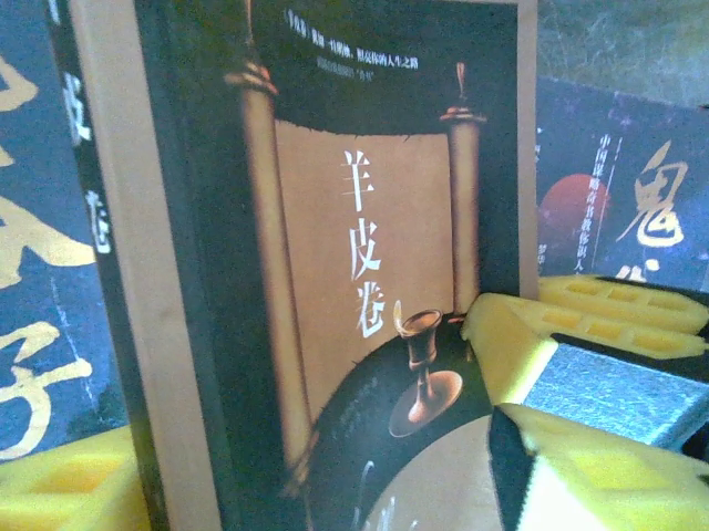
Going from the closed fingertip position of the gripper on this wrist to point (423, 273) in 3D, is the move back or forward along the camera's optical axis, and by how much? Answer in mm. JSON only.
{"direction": "forward", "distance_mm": 40}

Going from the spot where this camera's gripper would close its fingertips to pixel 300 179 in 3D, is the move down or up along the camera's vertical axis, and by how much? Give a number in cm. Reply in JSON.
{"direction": "up", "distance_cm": 5.4}

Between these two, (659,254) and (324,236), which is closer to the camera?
(324,236)

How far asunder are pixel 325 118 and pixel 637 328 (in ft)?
0.338

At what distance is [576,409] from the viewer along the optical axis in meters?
0.116

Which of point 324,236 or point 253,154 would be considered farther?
point 324,236

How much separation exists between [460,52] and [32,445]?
159 mm

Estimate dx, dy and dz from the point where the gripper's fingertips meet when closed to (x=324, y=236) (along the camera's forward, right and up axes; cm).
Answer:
(1.1, -0.7, 4.2)

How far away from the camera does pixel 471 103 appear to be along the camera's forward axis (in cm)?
13.5

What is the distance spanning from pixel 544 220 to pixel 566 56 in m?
0.076

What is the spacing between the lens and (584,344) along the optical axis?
114mm

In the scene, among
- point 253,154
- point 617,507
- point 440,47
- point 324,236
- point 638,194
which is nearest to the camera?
point 617,507

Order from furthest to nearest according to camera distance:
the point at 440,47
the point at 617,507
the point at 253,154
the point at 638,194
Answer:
the point at 638,194
the point at 440,47
the point at 253,154
the point at 617,507

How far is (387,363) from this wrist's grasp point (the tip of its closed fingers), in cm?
3.5

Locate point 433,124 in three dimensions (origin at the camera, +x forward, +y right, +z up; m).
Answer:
(0.129, 0.025, 0.042)

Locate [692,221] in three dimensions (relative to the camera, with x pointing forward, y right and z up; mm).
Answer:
(201, 160, 21)

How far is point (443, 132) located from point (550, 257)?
0.081 metres

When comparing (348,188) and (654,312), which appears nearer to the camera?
(348,188)

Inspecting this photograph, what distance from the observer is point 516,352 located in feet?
0.416

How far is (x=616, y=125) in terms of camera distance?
0.178 metres

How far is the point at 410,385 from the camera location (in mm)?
136

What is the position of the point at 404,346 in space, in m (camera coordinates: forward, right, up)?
(0.132, 0.017, -0.024)

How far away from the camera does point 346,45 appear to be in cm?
10.6

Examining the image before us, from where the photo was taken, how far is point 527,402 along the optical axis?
0.406 ft

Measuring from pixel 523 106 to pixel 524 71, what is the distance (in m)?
0.011

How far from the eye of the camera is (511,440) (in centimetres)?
8.0
